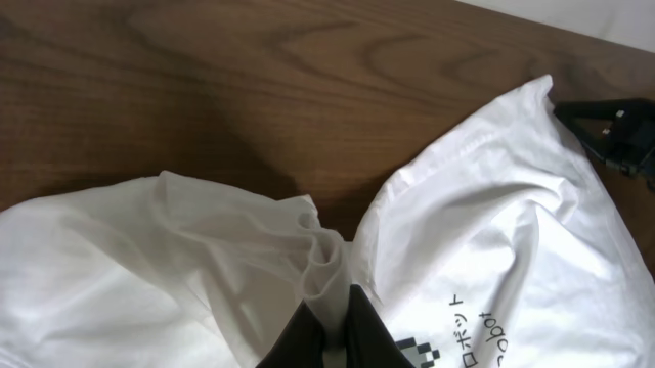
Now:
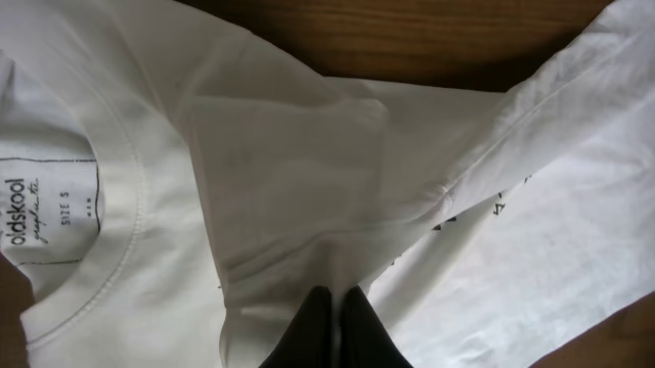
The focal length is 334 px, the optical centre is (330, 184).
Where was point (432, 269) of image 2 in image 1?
out of view
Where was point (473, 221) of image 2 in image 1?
out of view
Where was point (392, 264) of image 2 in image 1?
out of view
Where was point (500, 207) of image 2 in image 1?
out of view
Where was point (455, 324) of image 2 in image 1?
out of view
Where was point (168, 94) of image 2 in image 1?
[222, 313]
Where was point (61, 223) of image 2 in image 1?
out of view
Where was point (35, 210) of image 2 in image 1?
out of view
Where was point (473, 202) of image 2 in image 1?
out of view
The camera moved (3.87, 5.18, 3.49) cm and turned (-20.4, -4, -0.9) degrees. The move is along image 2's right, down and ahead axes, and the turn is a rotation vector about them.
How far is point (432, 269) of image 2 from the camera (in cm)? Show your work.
In image 1: out of view, so can't triangulate
Estimated depth ~ 24.7 cm
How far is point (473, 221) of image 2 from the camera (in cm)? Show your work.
In image 1: out of view, so can't triangulate
Estimated depth ~ 25.5 cm
